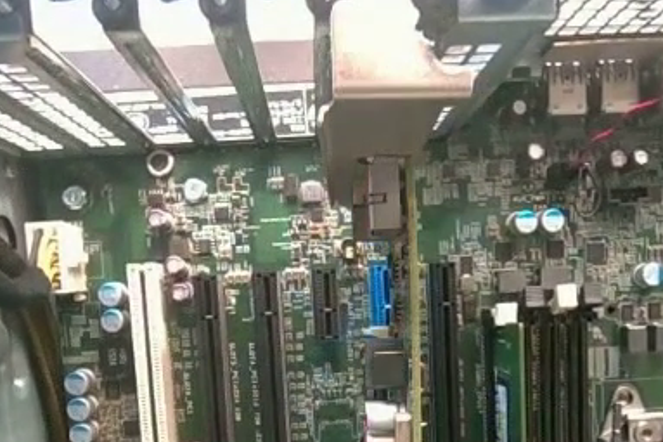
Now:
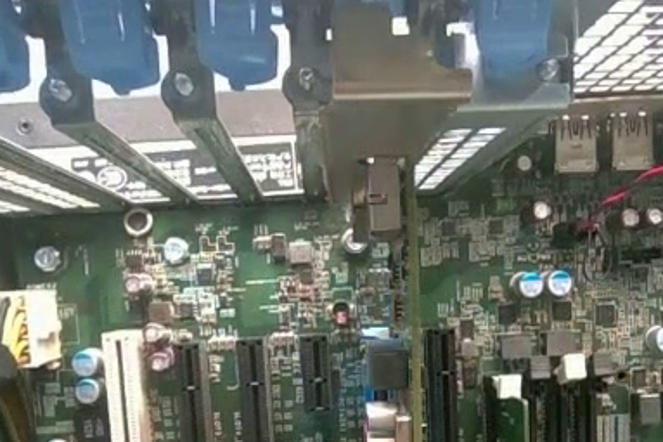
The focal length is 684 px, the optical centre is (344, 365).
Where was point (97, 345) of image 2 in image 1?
[121, 278]
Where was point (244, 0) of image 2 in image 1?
out of view
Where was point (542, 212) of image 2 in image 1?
[536, 153]
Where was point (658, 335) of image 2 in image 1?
[645, 270]
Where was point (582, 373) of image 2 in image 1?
[574, 302]
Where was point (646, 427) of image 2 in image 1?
[634, 357]
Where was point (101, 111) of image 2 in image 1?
[145, 21]
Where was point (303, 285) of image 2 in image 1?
[314, 223]
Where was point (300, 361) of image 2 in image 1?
[310, 294]
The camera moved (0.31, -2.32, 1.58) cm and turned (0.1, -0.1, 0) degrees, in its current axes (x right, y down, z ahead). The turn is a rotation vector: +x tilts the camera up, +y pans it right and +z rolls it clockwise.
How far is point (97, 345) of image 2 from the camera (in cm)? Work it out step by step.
Same point in image 1: (121, 278)
Lens distortion: small
Without the rotation = (121, 278) rotated by (-0.1, 0.1, 0) degrees = (122, 279)
Disparity in y = 279 - 345 = -66 px
Pixels from centre = 279 - 365 = -86 px
Depth = (focal length * move down - pixels from centre * move ahead) / disparity = (684 * (-2.32) - (-86) * 1.58) / (-66) = (-1586.88 - (-135.88)) / (-66) = -1451 / (-66) = 22.0 cm
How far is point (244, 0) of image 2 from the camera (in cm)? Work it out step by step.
Same point in image 1: out of view, so can't triangulate
Estimated depth: about 9.9 cm
